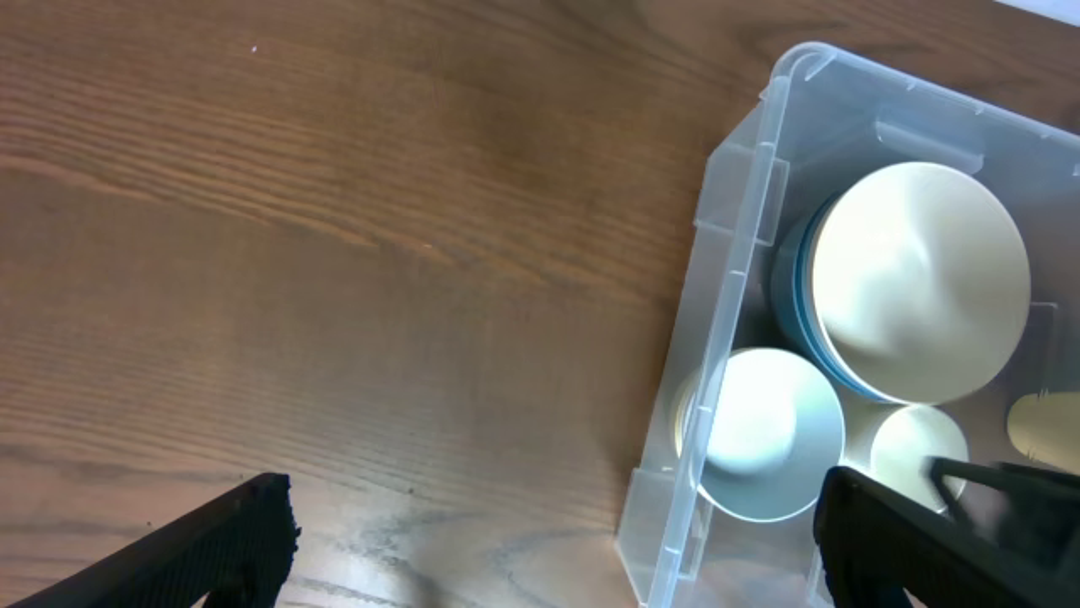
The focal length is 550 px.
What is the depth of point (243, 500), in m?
0.08
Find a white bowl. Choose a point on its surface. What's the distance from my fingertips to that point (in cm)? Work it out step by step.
Where the fingertips would meet: pixel (535, 499), depth ≈ 9.5 cm
White bowl: pixel (917, 255), depth ≈ 41.6 cm
Forward = object depth - fingertip depth = 41.6 - 9.5 = 32.1 cm
Right of the fingertips ≈ 28.9 cm
Down from the fingertips ≈ -7.2 cm
Distance = √(forward² + right² + down²) = √(32.1² + 28.9² + (-7.2)²) = 43.8 cm
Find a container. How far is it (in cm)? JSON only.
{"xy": [849, 117], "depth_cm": 38.8}
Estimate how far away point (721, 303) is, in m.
0.32
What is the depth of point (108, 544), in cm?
37.8
